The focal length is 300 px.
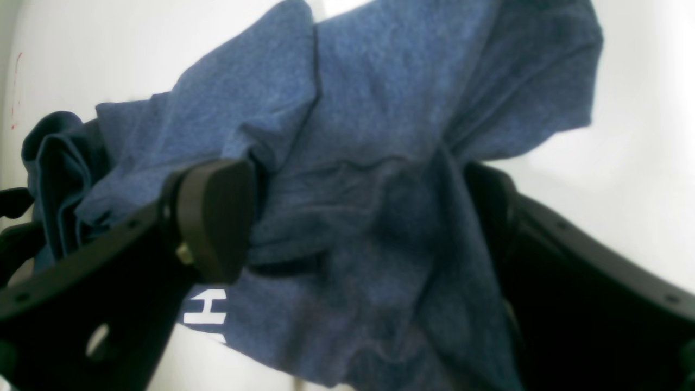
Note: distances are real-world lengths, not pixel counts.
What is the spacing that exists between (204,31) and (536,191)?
226mm

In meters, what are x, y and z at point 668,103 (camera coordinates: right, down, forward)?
(0.095, -0.027, 0.087)

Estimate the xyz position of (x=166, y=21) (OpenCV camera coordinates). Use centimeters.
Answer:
(-14.0, -13.4, 22.7)

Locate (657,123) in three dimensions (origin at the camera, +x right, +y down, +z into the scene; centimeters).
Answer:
(9.3, -2.2, 8.8)

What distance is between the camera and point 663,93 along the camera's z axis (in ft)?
0.286

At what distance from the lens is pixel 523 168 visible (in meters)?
0.088

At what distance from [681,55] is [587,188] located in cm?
4.4

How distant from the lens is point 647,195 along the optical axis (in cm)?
9.1

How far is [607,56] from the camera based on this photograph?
0.308 feet

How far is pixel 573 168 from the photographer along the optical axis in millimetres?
100

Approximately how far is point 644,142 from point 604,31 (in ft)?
0.124

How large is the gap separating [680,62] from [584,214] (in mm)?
51

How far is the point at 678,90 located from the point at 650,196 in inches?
1.25

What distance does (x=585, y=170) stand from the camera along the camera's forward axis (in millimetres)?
99

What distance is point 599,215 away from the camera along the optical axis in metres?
0.097

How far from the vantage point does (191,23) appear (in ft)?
0.698

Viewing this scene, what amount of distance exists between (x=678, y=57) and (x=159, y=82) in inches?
11.47

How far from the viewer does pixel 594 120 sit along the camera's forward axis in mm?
97
